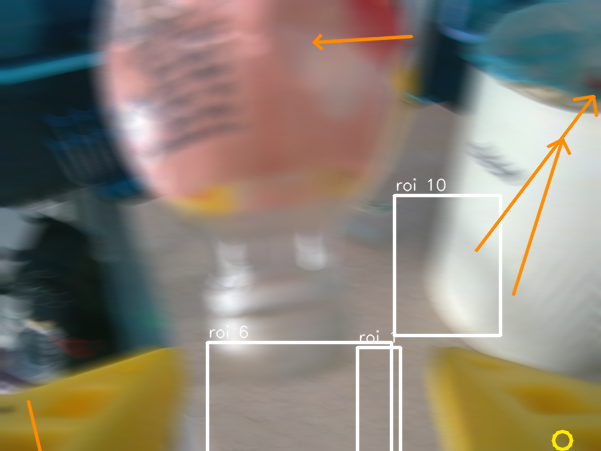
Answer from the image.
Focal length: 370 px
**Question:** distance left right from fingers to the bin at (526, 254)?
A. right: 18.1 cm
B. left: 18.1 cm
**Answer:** A

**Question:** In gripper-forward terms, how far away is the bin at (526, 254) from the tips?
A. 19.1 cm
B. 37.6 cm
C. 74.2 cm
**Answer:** A

